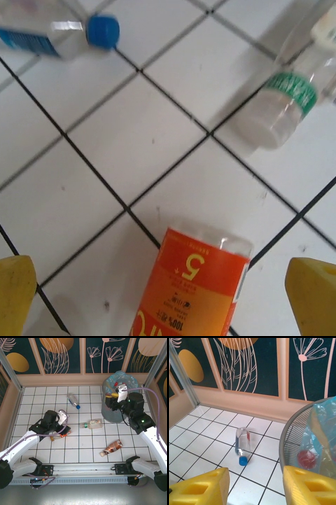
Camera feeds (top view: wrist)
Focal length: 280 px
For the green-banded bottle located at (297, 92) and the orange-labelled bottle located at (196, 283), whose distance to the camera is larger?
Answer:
green-banded bottle
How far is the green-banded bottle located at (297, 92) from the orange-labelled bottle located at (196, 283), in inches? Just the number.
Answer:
5.9
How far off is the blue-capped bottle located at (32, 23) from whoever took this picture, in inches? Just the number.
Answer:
10.3
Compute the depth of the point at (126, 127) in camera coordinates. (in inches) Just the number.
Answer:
10.4
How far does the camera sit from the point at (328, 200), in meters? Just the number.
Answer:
0.224
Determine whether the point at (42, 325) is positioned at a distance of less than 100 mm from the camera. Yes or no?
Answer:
no
